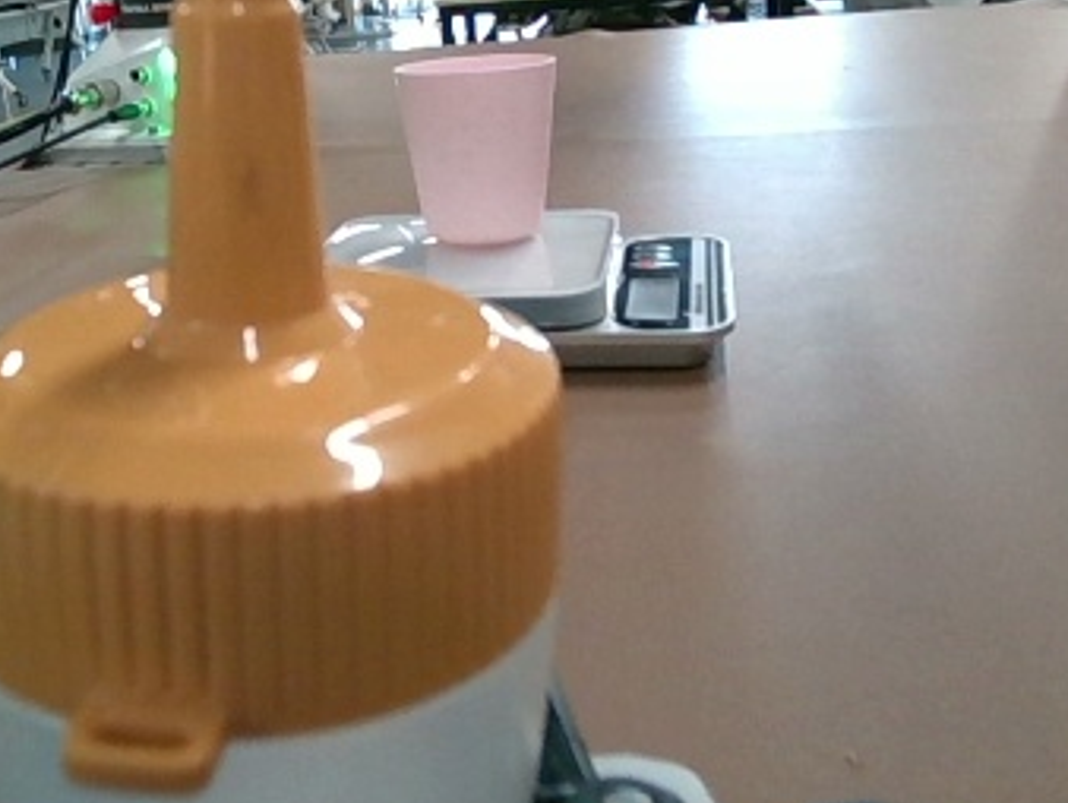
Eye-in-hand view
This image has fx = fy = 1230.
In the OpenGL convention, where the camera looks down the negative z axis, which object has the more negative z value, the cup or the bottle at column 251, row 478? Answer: the cup
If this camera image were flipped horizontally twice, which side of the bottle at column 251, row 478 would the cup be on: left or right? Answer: right
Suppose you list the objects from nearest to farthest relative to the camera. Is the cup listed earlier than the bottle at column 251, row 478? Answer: no
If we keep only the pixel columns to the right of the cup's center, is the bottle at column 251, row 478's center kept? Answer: no
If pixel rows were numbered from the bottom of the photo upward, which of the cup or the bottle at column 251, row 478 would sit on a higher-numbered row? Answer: the cup
